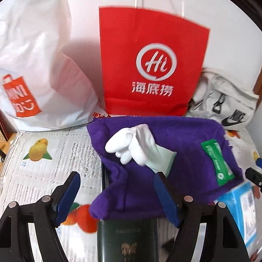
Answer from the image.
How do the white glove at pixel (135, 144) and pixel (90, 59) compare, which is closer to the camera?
The white glove at pixel (135, 144), by the look of it.
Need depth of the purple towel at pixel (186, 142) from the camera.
That's 300 mm.
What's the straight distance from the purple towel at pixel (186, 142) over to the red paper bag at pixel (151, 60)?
I get 211 mm.
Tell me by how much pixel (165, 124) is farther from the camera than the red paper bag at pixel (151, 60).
That's about 79 mm.
